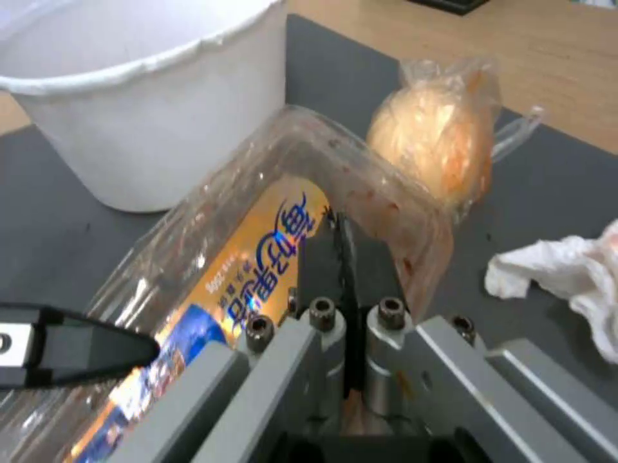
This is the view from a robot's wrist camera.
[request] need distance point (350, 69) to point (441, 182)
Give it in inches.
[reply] 8.2 inches.
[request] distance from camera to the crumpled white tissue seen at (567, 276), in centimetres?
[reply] 16.0 centimetres.
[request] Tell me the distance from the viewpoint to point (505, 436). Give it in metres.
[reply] 0.055 metres.
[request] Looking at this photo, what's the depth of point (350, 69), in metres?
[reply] 0.362 metres.
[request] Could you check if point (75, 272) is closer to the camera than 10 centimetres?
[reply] Nope.
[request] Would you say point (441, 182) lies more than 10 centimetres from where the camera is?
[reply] Yep.
